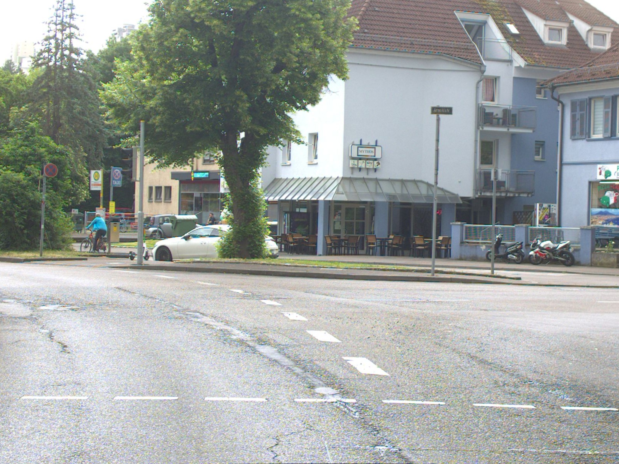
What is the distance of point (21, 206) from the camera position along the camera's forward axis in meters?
43.0

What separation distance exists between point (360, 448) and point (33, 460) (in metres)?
2.08

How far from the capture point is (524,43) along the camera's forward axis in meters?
60.5

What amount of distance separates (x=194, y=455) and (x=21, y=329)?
29.6 ft

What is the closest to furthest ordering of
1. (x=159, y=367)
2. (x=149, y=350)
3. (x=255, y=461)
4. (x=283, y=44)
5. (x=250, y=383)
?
(x=255, y=461) < (x=250, y=383) < (x=159, y=367) < (x=149, y=350) < (x=283, y=44)

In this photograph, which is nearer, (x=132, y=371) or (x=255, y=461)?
(x=255, y=461)

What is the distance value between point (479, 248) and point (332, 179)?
8878 mm

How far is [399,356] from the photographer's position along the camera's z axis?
14.1 meters

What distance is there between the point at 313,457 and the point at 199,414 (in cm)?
182

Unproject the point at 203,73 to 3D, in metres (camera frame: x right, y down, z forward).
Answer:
(-3.26, -4.85, 40.86)

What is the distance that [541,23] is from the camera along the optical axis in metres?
62.5

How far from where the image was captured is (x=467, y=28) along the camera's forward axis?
60.2 metres

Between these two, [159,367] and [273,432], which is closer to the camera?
[273,432]

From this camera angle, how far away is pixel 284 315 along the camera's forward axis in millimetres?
19181

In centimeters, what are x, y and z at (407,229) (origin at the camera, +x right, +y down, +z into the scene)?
(483, -13, 6564)

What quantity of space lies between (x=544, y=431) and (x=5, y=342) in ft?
25.0

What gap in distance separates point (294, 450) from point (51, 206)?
36.4m

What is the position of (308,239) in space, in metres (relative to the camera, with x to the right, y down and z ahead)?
(-0.07, 0.32, 59.70)

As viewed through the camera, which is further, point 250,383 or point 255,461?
point 250,383

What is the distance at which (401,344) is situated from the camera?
15.4 meters

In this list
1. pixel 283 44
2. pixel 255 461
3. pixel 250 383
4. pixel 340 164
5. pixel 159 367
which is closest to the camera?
pixel 255 461

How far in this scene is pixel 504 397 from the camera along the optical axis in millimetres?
11112

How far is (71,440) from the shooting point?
8553 mm
